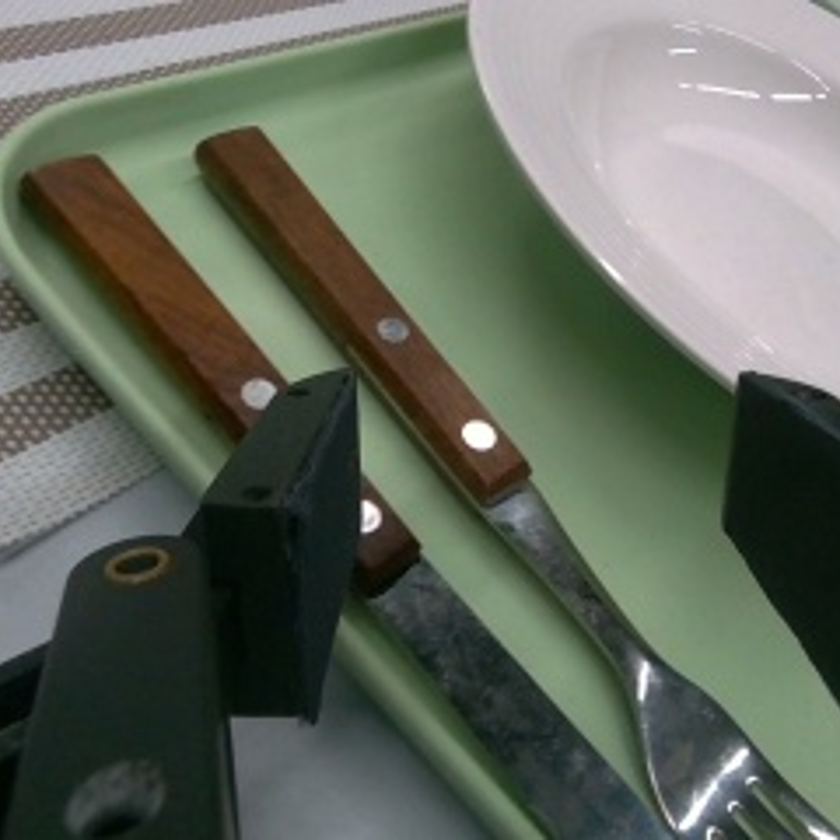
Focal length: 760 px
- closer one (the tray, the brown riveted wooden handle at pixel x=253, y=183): The brown riveted wooden handle.
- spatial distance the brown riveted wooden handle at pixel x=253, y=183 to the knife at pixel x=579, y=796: 5 inches.
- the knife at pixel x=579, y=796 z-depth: 5 inches.
